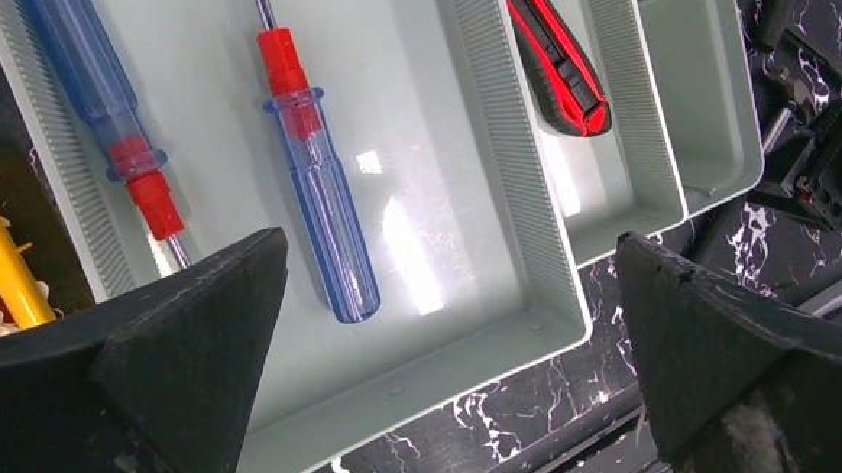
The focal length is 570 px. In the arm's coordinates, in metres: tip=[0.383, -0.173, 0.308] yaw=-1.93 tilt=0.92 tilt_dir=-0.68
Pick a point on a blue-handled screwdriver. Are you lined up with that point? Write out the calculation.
Blue-handled screwdriver: pixel (316, 169)
Where the gripper would land if it went straight down: (359, 211)
Offset right in the image ≈ -0.021 m
Offset up in the image ≈ 0.018 m
Image right, in the arm's axes = (cos(yaw), sin(yaw)) = (cos(-1.93), sin(-1.93)) = (-0.352, -0.936)
Image up, in the arm's axes = (-sin(yaw), cos(yaw)) = (0.936, -0.352)
Move = offset right · image right + offset up · image up = -0.021 · (-0.352, -0.936) + 0.018 · (0.936, -0.352) = (0.024, 0.013) m
Goal = tip + move = (0.383, -0.173) + (0.024, 0.013) = (0.407, -0.160) m
Length of the move = √(0.024² + 0.013²) = 0.027 m
Lined up (within 0.02 m)? 0.027 ≥ 0.02, so no
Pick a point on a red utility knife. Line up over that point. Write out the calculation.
Red utility knife: pixel (570, 94)
Where the gripper would land if it went straight down: (359, 211)
Offset right in the image ≈ 0.137 m
Offset up in the image ≈ 0.062 m
Image right, in the arm's axes = (cos(yaw), sin(yaw)) = (cos(-1.93), sin(-1.93)) = (-0.352, -0.936)
Image up, in the arm's axes = (-sin(yaw), cos(yaw)) = (0.936, -0.352)
Move = offset right · image right + offset up · image up = 0.137 · (-0.352, -0.936) + 0.062 · (0.936, -0.352) = (0.010, -0.150) m
Goal = tip + move = (0.383, -0.173) + (0.010, -0.150) = (0.393, -0.323) m
Length of the move = √(0.010² + (-0.150)²) = 0.150 m
Lined up before the move (within 0.02 m)? 0.150 ≥ 0.02, so no
